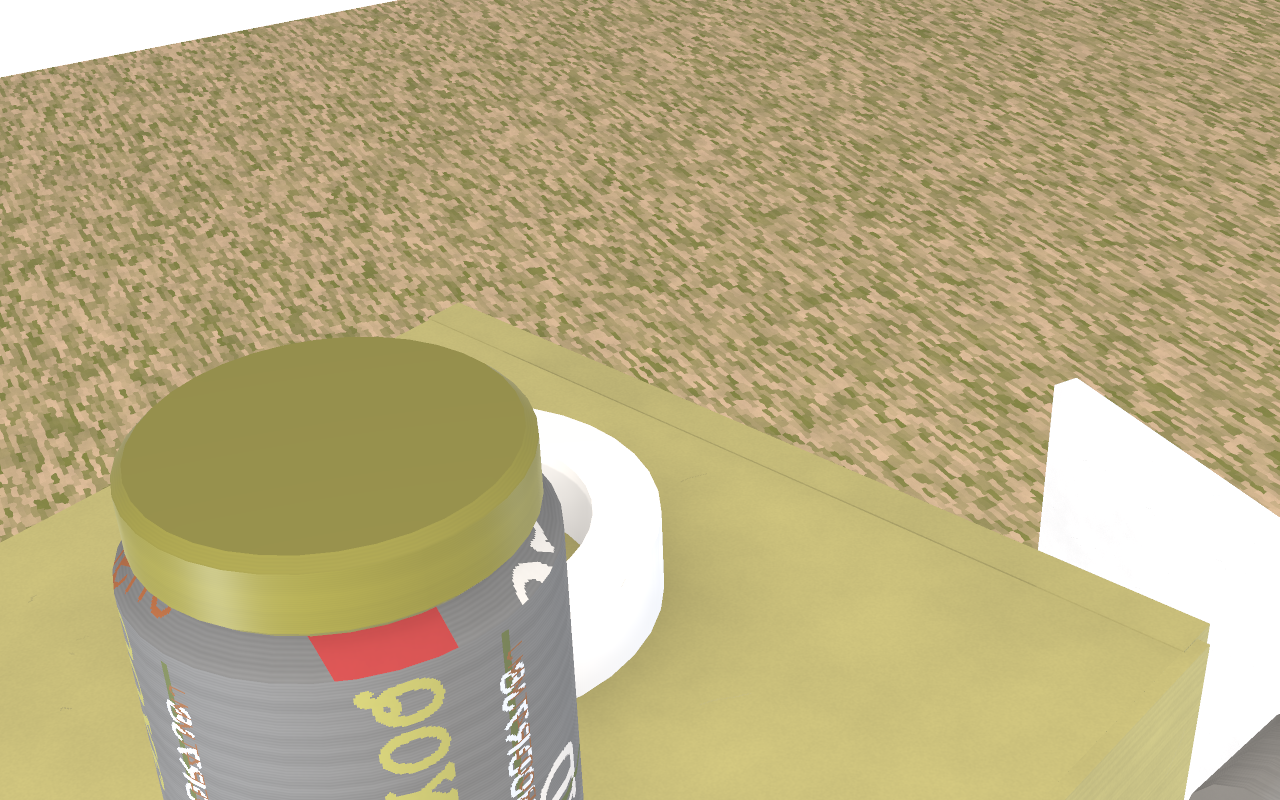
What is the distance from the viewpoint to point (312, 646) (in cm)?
26.6

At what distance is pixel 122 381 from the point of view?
11.279ft

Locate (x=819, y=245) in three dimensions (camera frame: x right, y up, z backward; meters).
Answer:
(0.386, 0.332, -3.824)

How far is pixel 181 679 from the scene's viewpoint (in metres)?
0.272

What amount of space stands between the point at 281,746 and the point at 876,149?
4071 millimetres

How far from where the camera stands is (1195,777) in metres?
1.255

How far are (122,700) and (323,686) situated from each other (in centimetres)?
19.7

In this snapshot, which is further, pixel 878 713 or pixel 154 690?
pixel 878 713

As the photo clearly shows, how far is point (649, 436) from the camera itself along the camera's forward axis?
53.5cm

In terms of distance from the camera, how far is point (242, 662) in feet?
0.873

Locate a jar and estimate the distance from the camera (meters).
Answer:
(347, 581), 0.259 meters

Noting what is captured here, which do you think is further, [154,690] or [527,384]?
[527,384]

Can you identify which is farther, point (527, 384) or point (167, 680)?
point (527, 384)

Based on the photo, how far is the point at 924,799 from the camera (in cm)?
40.2

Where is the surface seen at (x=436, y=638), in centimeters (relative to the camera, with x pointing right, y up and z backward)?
(-3.1, -3.6, -26.9)

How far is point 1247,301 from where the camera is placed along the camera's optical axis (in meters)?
3.546

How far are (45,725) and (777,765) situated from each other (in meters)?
0.178

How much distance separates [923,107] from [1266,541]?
3.444m
